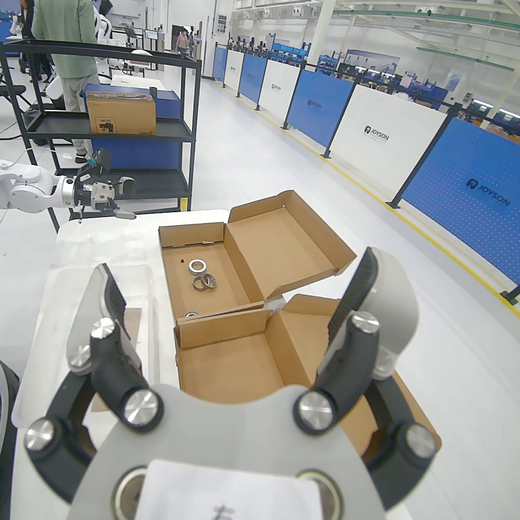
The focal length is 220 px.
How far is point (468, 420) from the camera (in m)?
1.021
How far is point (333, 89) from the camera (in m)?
3.138
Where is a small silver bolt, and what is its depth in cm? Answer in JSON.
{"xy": [39, 434], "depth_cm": 6.0}
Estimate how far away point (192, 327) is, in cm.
48.8
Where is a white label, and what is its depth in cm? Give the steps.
Pixel: (175, 492)
Opposite edges: (142, 489), (317, 489)
Size in pixels = 317 - 142 = 175 px
Physical size: about 3.6 cm
Depth = focal length * physical size / size in pixels = 220 * 3.6 / 175 = 4.5 cm
